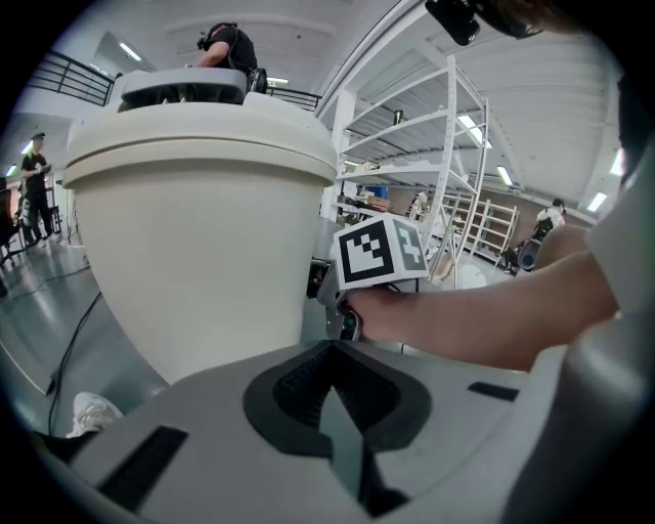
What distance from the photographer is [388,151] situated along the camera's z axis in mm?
1760

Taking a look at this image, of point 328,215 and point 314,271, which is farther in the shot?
point 328,215

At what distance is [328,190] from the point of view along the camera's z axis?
254.2 cm

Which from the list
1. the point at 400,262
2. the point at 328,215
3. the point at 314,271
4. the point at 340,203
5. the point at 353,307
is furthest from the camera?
the point at 328,215

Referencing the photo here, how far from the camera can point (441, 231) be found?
1.009 metres

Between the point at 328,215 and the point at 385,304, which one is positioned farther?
the point at 328,215

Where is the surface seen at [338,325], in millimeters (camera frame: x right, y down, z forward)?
(11, 80, 187)

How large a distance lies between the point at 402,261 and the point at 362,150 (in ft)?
7.992

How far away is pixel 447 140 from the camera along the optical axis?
2.253 ft

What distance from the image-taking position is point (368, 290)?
0.558 feet

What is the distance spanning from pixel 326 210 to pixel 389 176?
141.1 centimetres

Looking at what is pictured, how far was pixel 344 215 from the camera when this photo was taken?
9.186ft

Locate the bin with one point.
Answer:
(195, 257)

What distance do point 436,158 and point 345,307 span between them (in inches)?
88.75

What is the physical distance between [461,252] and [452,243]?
227 millimetres

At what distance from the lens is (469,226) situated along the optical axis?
3.525ft

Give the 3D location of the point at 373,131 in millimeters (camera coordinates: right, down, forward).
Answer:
(690, -2081, 1945)

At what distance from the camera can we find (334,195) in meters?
2.536
